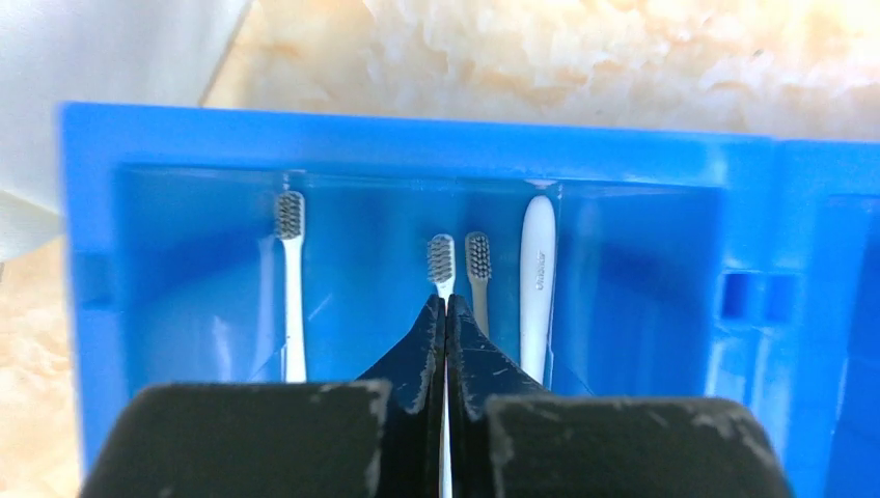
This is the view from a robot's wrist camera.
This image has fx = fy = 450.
(1) I'm aiming for the blue divided bin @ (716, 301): left or right from here?
Solution: Right.
